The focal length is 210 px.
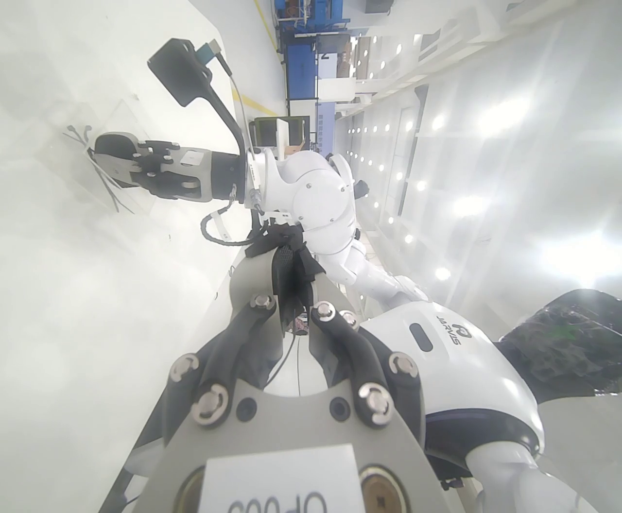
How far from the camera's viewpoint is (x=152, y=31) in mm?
345

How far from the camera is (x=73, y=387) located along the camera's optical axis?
0.228 m

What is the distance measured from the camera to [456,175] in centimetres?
443.5

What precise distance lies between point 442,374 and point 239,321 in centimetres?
45.7

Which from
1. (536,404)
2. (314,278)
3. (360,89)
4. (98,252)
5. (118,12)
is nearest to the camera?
(314,278)

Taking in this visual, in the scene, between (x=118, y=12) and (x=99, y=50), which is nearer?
(x=99, y=50)

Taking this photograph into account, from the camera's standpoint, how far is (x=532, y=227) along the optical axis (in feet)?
11.013

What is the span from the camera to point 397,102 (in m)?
5.673

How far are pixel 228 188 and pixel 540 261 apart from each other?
4836mm

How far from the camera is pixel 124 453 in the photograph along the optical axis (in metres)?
0.291

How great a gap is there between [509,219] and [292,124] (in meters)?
3.868

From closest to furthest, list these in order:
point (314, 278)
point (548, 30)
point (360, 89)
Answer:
1. point (314, 278)
2. point (548, 30)
3. point (360, 89)

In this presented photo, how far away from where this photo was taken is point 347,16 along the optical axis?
4.194m

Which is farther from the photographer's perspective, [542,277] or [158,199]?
[542,277]

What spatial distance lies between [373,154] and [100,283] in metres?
7.266

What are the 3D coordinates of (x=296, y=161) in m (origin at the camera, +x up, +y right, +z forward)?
(0.119, -0.003, 0.276)

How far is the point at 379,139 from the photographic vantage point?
620.5 cm

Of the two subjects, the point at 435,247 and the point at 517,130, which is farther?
the point at 435,247

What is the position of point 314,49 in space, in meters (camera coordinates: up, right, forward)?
(4.743, 0.346, 4.996)

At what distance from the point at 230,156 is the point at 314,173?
101 millimetres

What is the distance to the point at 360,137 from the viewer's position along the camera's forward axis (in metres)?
6.380

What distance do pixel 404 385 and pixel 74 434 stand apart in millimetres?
349

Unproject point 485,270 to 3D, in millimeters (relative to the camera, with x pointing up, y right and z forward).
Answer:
(-297, 3472, 4041)
